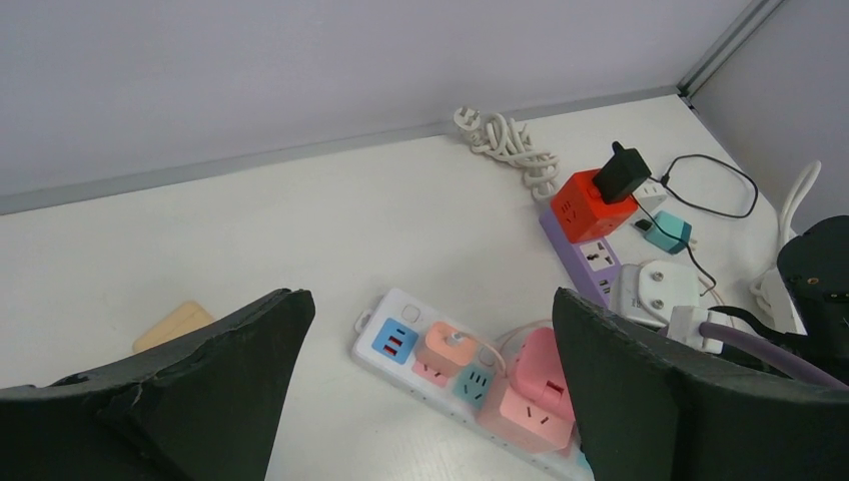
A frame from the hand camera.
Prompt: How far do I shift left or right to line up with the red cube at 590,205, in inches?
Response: right 7.6

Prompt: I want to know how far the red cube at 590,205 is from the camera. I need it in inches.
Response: 16.4

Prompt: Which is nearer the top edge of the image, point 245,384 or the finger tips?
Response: the finger tips

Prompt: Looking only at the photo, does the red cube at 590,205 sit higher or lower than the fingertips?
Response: higher

